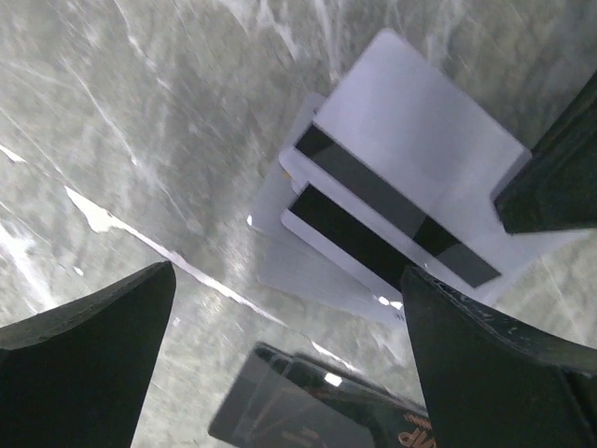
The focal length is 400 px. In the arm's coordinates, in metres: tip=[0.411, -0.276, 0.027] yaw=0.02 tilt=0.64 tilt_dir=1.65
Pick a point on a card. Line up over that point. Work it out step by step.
Card: at (404, 153)
Spot straight below the gripper: (288, 265)
Gap right in the picture ≈ 0.040 m
Gap up in the picture ≈ 0.044 m
Picture right, in the arm's axes = (cos(yaw), sin(yaw)) = (cos(0.02), sin(0.02)) = (1.000, 0.020)
Picture up, in the arm's axes = (-sin(yaw), cos(yaw)) = (-0.020, 1.000)
Move = gap right · picture right + gap up · picture up = 0.040 · (1.000, 0.020) + 0.044 · (-0.020, 1.000) = (0.039, 0.045) m
Goal = tip + move = (0.411, -0.276) + (0.039, 0.045) = (0.450, -0.231) m
Distance to move = √(0.039² + 0.045²) = 0.060 m
Lined up before moving (within 0.02 m)? 0.060 ≥ 0.02, so no
